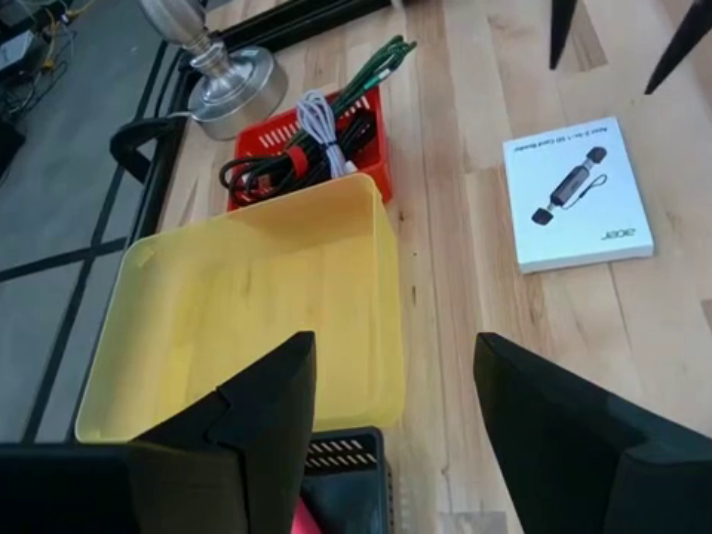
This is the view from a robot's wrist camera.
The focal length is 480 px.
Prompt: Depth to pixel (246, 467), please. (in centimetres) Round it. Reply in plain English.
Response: The distance from the camera to pixel (246, 467) is 6 cm.

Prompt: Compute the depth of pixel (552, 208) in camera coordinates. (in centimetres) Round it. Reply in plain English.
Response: Pixel (552, 208) lies at roughly 34 cm from the camera.

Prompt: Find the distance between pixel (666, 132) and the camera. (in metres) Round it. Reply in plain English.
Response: The distance from the camera to pixel (666, 132) is 0.36 m.

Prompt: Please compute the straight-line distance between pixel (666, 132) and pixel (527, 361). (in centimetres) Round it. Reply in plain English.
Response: Measured point to point, pixel (666, 132) and pixel (527, 361) are 35 cm apart.

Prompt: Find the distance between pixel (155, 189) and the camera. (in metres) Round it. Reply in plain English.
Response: The z-distance from the camera to pixel (155, 189) is 0.58 m.

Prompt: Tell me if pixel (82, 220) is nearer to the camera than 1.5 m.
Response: no

